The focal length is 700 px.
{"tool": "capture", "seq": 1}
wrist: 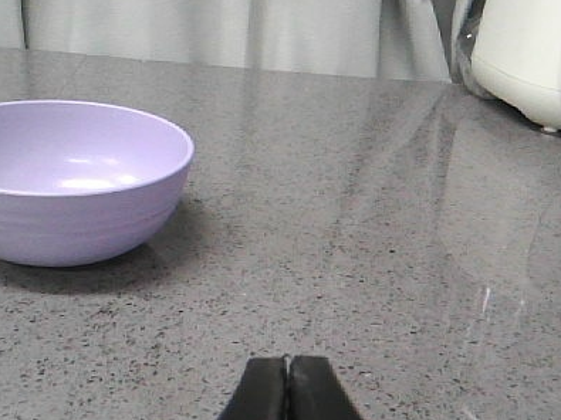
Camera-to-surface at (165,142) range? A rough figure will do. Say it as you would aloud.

Three hundred ninety-six millimetres.

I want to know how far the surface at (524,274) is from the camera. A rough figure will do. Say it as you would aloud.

Four hundred six millimetres.

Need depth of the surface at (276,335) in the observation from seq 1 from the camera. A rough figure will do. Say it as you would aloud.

Three hundred twenty-six millimetres.

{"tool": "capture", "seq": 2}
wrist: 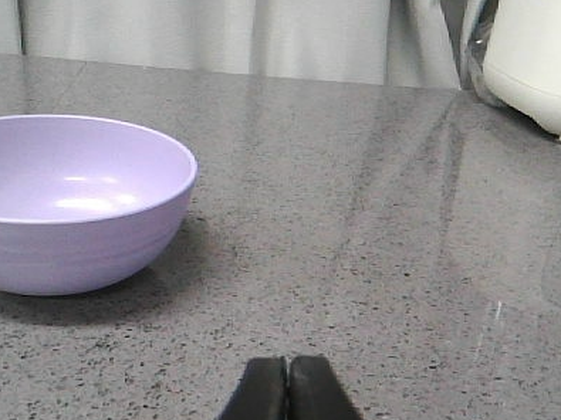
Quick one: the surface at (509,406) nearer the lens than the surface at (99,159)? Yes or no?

Yes.

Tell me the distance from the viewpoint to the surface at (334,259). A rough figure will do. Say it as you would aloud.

Four hundred one millimetres.

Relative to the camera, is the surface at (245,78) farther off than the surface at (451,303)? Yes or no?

Yes.

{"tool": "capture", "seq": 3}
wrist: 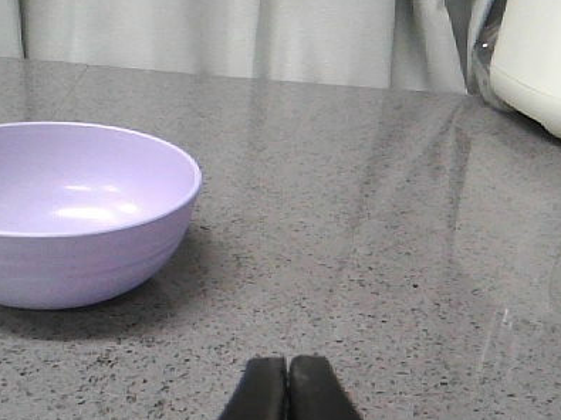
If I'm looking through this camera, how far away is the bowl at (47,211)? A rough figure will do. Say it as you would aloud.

Three hundred seventy-seven millimetres.

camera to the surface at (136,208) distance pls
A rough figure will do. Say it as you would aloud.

Three hundred seventy-nine millimetres.

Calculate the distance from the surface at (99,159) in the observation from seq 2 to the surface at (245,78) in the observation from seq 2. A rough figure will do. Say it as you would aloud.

Three hundred seventy-nine millimetres.

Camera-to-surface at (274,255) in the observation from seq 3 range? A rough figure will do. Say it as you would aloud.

Three hundred ninety-nine millimetres.

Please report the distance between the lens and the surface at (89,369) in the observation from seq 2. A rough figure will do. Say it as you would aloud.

Two hundred ninety-two millimetres.

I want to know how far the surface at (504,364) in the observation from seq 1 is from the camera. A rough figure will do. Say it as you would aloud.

Three hundred twenty-two millimetres.

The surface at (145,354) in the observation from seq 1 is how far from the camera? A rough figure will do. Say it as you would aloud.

Three hundred five millimetres.

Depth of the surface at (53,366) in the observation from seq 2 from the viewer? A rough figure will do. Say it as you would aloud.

Two hundred ninety-one millimetres.

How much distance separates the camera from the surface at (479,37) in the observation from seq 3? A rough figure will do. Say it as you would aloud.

Seven hundred seventy-nine millimetres.

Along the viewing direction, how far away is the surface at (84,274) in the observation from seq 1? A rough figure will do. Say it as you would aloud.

Three hundred fifty-eight millimetres.

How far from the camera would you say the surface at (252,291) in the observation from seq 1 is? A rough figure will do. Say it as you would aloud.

Three hundred fifty-nine millimetres.

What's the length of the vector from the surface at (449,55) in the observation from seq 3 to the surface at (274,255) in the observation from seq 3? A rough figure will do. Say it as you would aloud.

Four hundred sixty-two millimetres.

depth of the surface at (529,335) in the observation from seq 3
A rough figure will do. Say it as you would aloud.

Three hundred forty-nine millimetres.

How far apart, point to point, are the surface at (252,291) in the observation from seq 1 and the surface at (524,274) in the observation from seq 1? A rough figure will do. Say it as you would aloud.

One hundred sixty-one millimetres.

